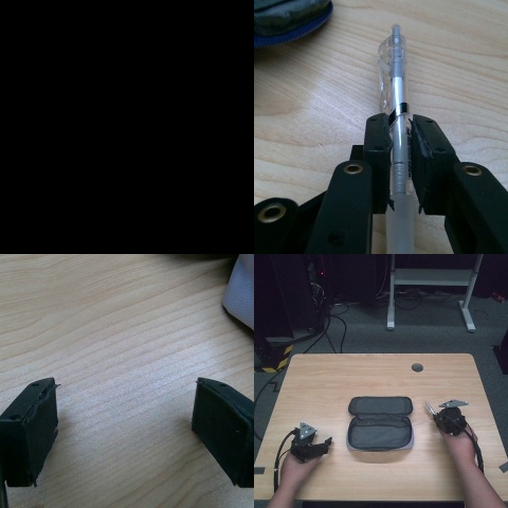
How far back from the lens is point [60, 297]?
14.4 cm.

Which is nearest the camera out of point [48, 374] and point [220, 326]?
Point [48, 374].

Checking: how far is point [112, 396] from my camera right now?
11.3 cm.

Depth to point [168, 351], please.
13.0 cm.

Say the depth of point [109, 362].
12.3 cm.

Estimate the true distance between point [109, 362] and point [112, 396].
2.0 cm.

